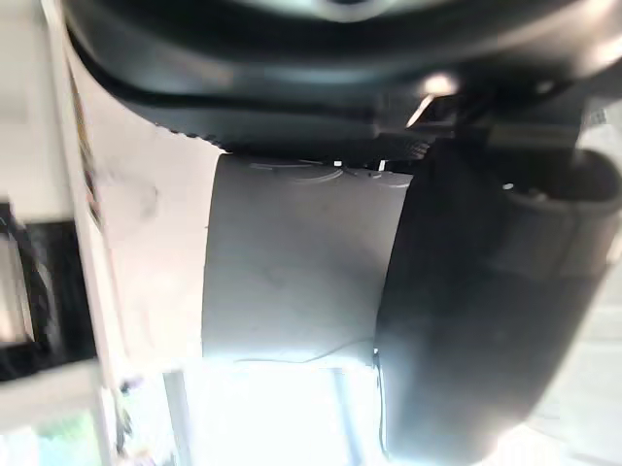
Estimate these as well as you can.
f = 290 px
Q: How long would a straight line from the surface at (334,221) to the surface at (343,71) be? Report lengths in centimeters. Round it.
A: 3 cm
Q: camera to the pale grey cup at (292,261) distance pls
Report lengths in centimeters. Round it.
A: 7 cm
Q: Give me the range from the camera to the surface at (312,238). Report lengths in centimeters. Round it.
A: 7 cm
Q: Which object has the greater depth, the surface at (343,71) or the surface at (334,221)?
A: The surface at (334,221)
Q: More than 6 cm between the camera and the surface at (345,248)? Reply YES or NO.
A: YES
Q: For this image, determine the depth of the surface at (187,57). Report lengths in centimeters. Round it.
A: 5 cm
Q: What's the z-distance of the surface at (470,447) from the camera? Report lengths in centimeters. Round it.
A: 6 cm
Q: Tell me the distance from the viewpoint to the surface at (289,248). Report lengths in centimeters. Round it.
A: 7 cm
